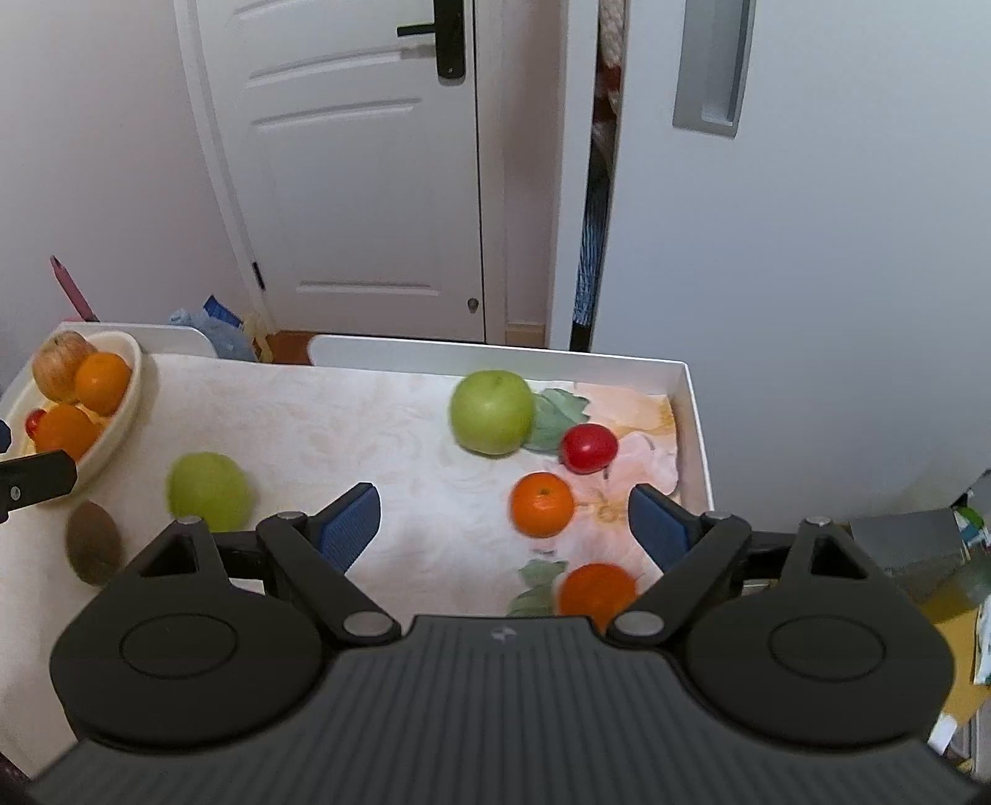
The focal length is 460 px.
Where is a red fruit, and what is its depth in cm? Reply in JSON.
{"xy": [589, 445], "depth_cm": 27.0}
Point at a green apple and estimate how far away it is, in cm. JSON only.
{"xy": [490, 404], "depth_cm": 26.6}
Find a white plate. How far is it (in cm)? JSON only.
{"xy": [108, 342], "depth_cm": 33.7}
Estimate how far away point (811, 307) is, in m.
0.333
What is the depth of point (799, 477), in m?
0.524
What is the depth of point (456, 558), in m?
0.243
